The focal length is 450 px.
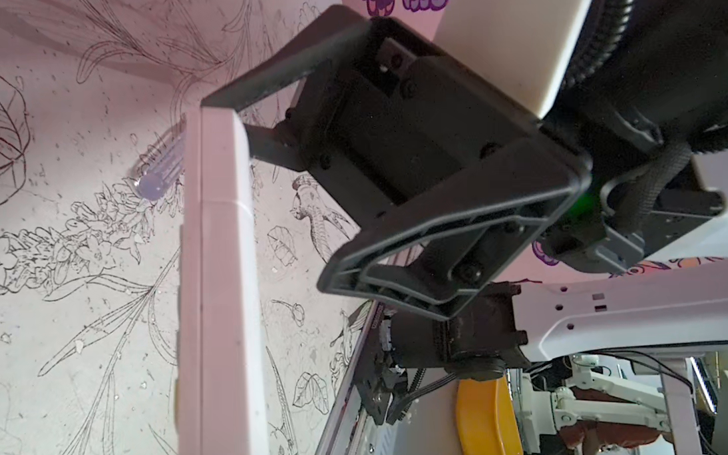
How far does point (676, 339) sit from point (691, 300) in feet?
0.102

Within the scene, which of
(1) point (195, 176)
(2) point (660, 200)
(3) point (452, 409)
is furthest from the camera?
(3) point (452, 409)

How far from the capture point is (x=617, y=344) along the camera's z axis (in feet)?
1.519

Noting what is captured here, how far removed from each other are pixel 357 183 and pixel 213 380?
0.468 ft

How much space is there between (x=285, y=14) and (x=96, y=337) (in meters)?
0.387

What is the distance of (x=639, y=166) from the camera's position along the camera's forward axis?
0.844ft

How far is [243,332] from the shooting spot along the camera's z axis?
85mm

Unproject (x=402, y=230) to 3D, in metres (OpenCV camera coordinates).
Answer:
(0.009, 0.001, 0.138)

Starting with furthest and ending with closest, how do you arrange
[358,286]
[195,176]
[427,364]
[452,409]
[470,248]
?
[452,409]
[427,364]
[470,248]
[358,286]
[195,176]

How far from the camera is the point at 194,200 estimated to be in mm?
99

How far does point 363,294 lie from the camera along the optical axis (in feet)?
0.505

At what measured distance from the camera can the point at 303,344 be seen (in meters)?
0.400

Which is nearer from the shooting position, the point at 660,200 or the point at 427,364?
the point at 660,200

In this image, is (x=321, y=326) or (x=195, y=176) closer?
(x=195, y=176)

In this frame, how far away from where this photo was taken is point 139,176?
0.812 ft

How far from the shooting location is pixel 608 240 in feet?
0.917

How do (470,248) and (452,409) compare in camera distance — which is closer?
(470,248)

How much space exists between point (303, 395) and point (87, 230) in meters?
0.242

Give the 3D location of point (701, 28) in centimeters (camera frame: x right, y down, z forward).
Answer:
(11.4, -6.4, 21.0)

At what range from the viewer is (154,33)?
28.4 centimetres

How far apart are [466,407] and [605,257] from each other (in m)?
0.590

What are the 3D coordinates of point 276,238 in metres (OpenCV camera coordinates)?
(-0.077, 0.009, 0.386)

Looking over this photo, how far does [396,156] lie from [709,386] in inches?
37.08
